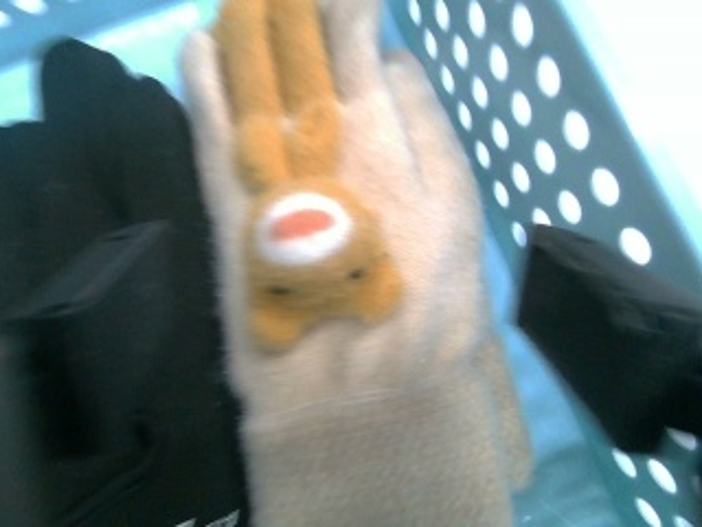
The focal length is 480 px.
The picture puts the beige knitted glove @ (365,328) at a depth of 13.0 centimeters.
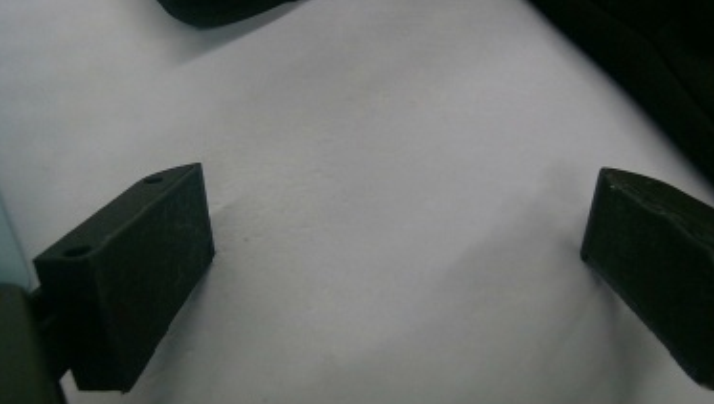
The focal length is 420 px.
The picture puts the glove @ (701,81) at a depth of 11.0 centimeters.
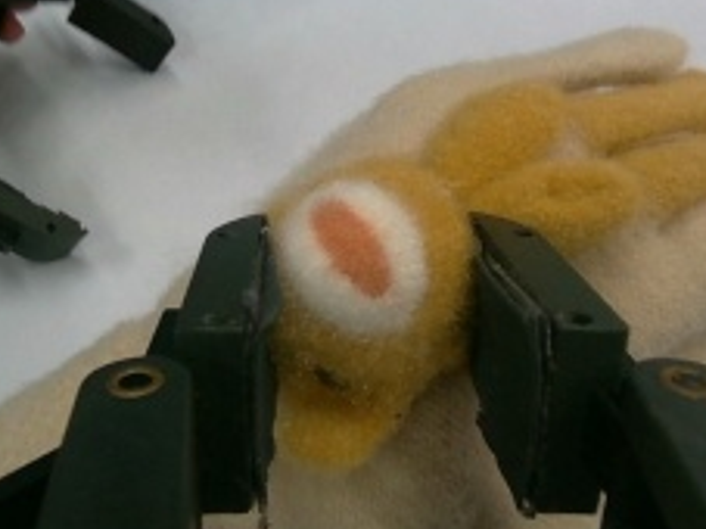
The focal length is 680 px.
The picture puts point (141,54) at a depth of 26.5 centimeters.
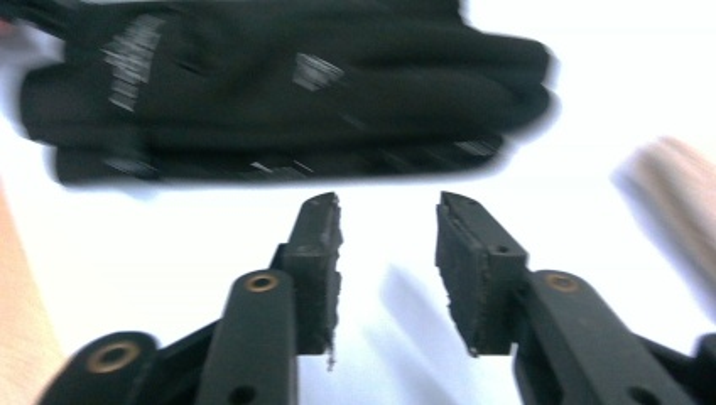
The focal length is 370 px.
The picture puts the blurred black gloves @ (279,93) at a depth of 15.2 centimeters.
